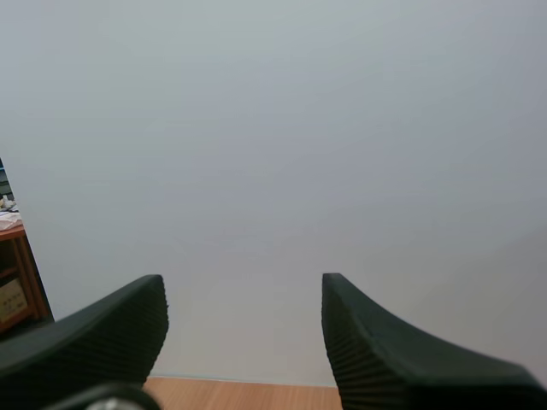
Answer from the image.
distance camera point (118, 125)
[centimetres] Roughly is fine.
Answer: 38 cm
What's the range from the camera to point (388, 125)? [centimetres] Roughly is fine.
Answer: 33 cm
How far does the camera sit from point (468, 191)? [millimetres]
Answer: 337 mm
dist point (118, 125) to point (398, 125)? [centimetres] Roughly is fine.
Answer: 31 cm
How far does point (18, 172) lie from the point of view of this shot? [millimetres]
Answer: 423 mm
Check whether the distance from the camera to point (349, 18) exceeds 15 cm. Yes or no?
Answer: yes
